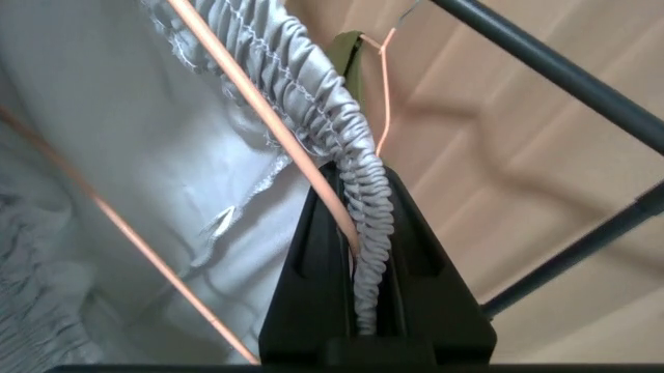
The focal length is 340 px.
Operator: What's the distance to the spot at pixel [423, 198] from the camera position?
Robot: From where the picture was taken, the spot at pixel [423, 198] is about 58.8 centimetres away.
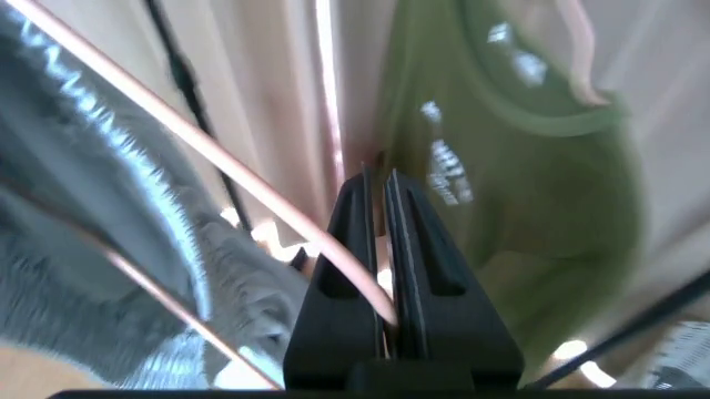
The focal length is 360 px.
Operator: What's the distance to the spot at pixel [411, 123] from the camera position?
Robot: From where the picture was taken, the spot at pixel [411, 123] is about 51.6 centimetres away.
